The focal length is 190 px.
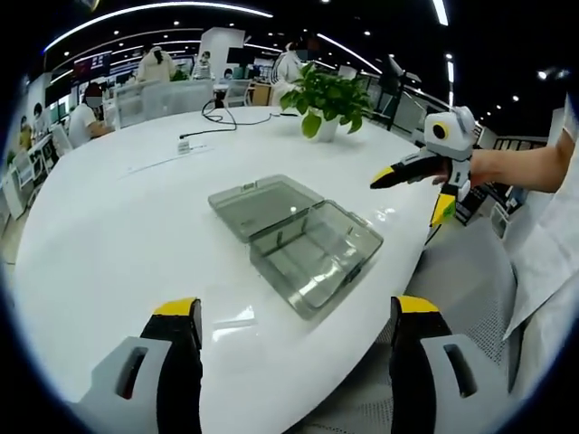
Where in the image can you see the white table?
[109,226]

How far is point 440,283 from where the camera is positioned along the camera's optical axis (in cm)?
22.0

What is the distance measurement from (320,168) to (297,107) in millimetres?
300

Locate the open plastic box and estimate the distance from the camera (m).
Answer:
(298, 240), 0.296 m

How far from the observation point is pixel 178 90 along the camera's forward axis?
805mm

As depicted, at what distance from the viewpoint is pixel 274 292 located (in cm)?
22.4

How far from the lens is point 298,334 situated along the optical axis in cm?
18.8

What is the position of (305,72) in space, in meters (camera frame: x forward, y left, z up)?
(0.589, -0.045, 0.560)

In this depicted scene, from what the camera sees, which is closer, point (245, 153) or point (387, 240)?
point (387, 240)

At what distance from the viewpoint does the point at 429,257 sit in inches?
11.94

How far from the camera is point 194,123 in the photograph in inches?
26.97

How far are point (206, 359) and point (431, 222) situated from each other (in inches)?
11.25

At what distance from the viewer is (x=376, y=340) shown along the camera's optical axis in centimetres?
19.4

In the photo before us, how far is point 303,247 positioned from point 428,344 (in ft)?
0.79

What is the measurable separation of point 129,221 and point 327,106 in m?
0.68

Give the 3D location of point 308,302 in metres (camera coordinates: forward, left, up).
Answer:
(0.174, -0.014, -0.085)

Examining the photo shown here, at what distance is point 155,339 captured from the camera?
5.5 centimetres

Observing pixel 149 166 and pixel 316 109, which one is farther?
pixel 316 109
